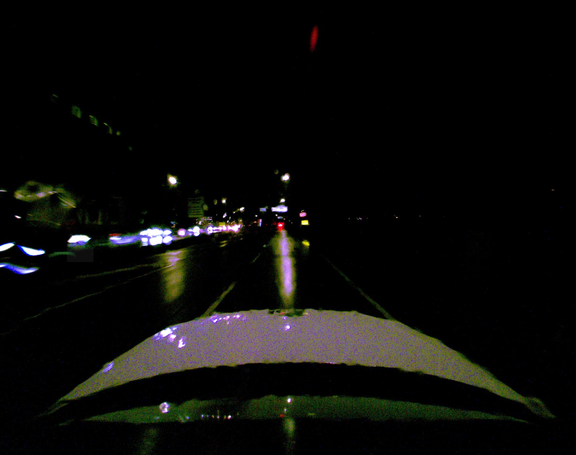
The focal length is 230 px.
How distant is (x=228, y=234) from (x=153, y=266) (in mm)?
25146

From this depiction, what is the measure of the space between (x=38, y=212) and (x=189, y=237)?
42.6 metres

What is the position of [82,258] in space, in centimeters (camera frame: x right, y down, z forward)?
(-853, 126, 957)

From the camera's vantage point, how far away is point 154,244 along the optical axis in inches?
605

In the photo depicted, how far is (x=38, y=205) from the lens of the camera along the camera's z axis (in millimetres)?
42511

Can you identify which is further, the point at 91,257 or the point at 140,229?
the point at 140,229

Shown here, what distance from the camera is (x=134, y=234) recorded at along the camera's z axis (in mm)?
45630

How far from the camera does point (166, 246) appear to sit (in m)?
14.4

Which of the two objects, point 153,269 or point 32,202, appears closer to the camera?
point 153,269

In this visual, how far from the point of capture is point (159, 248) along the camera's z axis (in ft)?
43.3

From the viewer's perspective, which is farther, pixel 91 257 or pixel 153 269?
pixel 91 257

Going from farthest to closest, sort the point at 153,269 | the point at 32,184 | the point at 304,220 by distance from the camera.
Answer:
the point at 304,220, the point at 32,184, the point at 153,269

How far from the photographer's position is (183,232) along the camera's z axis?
21831mm

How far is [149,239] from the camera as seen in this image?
34.2 metres

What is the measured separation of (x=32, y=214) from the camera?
139ft

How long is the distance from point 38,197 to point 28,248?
151ft

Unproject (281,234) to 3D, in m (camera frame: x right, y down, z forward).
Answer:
(-2.20, 2.29, 74.23)

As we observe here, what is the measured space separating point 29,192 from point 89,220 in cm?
2833

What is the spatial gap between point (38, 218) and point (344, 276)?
6006 centimetres

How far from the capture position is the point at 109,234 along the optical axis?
2086cm

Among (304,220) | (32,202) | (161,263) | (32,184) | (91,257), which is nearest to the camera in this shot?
(161,263)

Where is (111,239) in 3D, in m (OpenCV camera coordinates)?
(-16.01, 1.01, 20.89)

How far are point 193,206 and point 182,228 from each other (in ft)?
7.49
